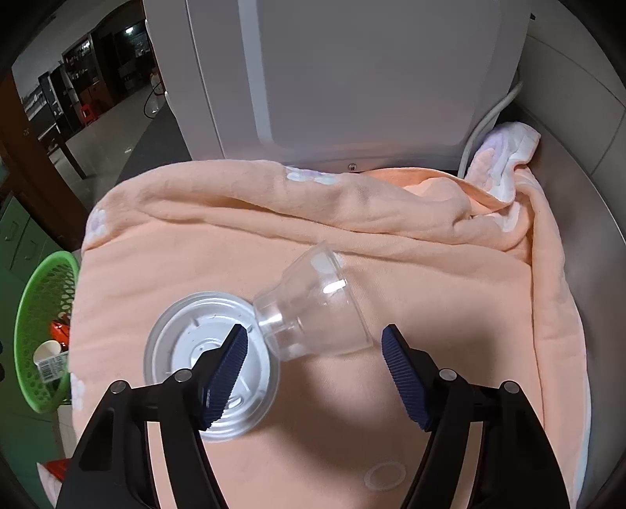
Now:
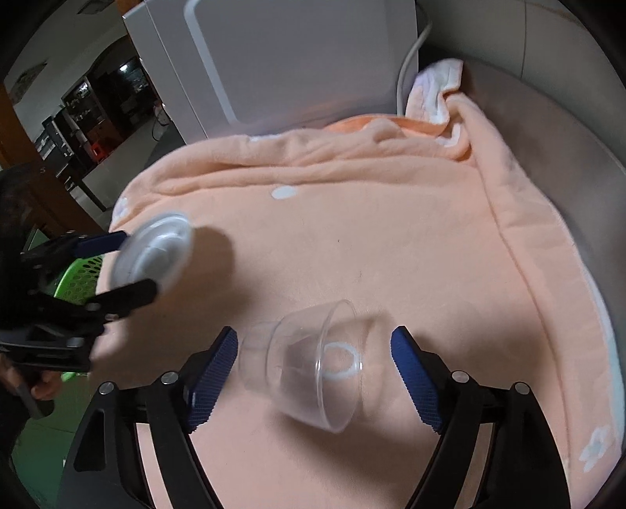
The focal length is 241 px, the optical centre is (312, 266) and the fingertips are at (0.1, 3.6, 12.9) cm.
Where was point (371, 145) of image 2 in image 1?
[448, 230]
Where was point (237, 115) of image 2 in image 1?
[274, 135]
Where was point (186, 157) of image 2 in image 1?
[192, 182]
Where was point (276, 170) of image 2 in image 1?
[322, 231]
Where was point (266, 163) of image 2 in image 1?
[309, 217]
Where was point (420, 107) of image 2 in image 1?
[485, 172]
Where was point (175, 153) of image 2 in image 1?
[176, 169]
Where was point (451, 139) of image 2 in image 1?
[508, 219]
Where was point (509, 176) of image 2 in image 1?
[559, 289]
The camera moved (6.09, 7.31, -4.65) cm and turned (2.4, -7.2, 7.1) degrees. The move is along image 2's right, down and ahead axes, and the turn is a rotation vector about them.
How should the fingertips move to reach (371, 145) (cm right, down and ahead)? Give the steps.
Match in image 1: (448, 230)
Lens distortion: too large to triangulate
Depth by eye ≈ 18.9 cm
Right of the camera ≈ 5.2 cm
Down from the camera ≈ -10.7 cm
Offset = (right, down, depth) − fingertips = (5.2, -10.7, 18.9) − (0.1, 3.6, 12.9) = (5.1, -14.3, 6.0) cm
Between the fingers? no
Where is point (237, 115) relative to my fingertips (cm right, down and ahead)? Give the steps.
Match in image 1: (274, 135)
Lens distortion: too large to triangulate
Depth by eye ≈ 21.2 cm
Right of the camera ≈ -8.0 cm
Down from the camera ≈ -16.2 cm
Offset = (right, down, depth) − fingertips = (-8.0, -16.2, 21.2) − (0.1, 3.6, 12.9) = (-8.1, -19.8, 8.3) cm
Between the fingers? no
